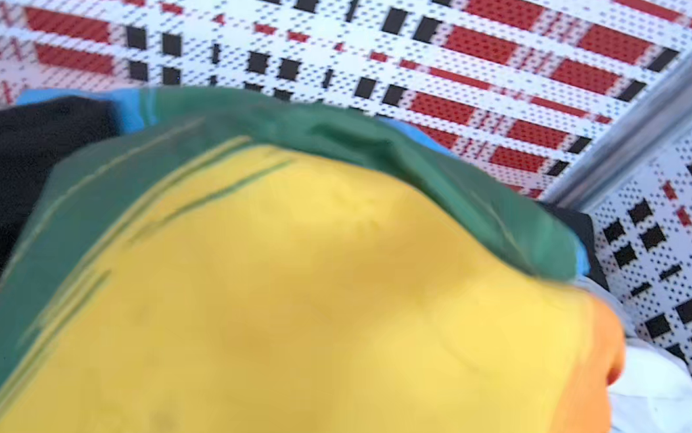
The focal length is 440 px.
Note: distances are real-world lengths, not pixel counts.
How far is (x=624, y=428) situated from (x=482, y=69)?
12.33 inches

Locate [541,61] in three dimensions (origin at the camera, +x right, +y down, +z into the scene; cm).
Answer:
(18.0, -13.3, 45.9)

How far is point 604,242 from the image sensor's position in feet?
1.813

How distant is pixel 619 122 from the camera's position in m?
0.516

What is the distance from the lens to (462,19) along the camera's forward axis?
0.419 m

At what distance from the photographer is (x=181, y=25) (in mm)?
394

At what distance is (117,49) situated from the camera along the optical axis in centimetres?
40.2

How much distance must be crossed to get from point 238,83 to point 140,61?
0.092 meters

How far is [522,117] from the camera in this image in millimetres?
507

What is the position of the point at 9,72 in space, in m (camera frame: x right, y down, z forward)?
(-0.318, -0.127, 0.401)

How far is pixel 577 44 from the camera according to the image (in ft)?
1.471

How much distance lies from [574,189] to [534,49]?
7.55 inches

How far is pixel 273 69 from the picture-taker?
44.0cm

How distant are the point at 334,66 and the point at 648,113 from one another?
0.317 m

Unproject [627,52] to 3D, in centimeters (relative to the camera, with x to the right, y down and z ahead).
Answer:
(25.5, -13.7, 45.9)

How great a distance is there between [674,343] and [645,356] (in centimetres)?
12.4

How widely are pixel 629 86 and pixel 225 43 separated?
0.396 m

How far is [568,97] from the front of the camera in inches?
19.39
